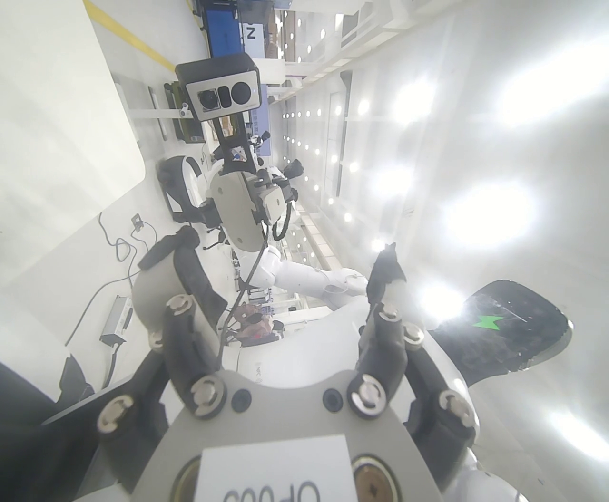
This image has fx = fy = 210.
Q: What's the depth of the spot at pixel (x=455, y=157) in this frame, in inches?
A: The spot at pixel (x=455, y=157) sits 146.3in from the camera.
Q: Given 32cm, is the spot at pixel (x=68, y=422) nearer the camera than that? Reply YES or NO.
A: NO
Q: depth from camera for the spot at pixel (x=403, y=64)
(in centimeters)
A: The distance from the camera to the spot at pixel (x=403, y=64) is 443.4cm.
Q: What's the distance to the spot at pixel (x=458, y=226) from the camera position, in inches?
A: The spot at pixel (x=458, y=226) lies at roughly 148.2in from the camera.
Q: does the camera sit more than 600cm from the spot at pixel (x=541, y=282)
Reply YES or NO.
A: NO
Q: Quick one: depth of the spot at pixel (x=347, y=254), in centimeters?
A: Measured from the camera, the spot at pixel (x=347, y=254) is 647.7cm away.
